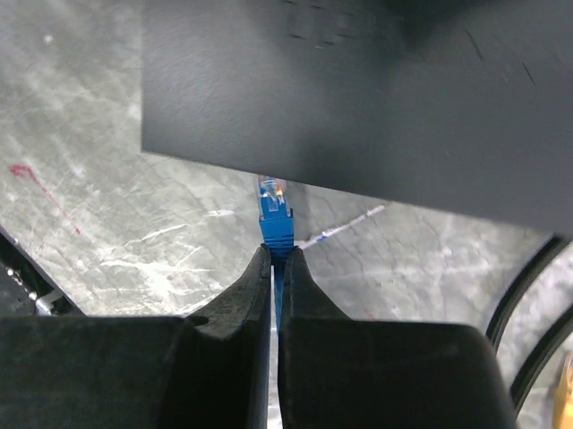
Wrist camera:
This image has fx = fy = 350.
Input: ok so the surface at [150, 195] and the surface at [280, 123], which one is further away from the camera in this shot
Output: The surface at [150, 195].
Input: How far away does the surface at [549, 246] sit from the point where this was shot in mm? A rough figure will do.
Output: Around 144 millimeters.
Input: How far into the scene is the surface at [474, 242], counting from the camera in mm? A rough figure will do.
Output: Around 150 millimeters.
Input: How far off is the surface at [463, 225] from whoever took this picture in mm? A rough figure will do.
Output: Around 147 millimeters.
Input: Looking at this photo, what's the depth of the surface at [86, 16] in mm? A rough figure will do.
Output: Around 129 millimeters.
Input: Find the distance between the surface at [118, 146] and the camera. Measure in mm. A rough figure will do.
Output: Around 147 millimeters.
Input: Checking: how far is the surface at [549, 246] from the surface at [118, 146] in mm? A rough figure will do.
Output: Around 184 millimeters.
